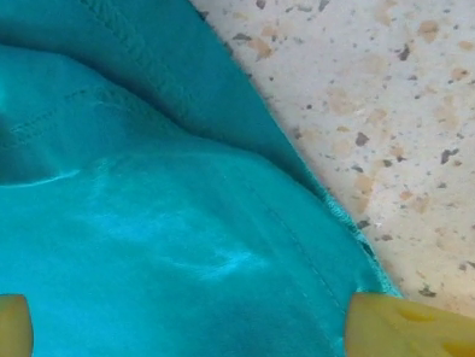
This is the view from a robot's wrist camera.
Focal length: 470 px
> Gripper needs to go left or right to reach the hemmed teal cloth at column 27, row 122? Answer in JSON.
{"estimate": "left"}
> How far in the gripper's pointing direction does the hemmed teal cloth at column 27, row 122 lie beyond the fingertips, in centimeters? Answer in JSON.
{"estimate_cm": 3.4}
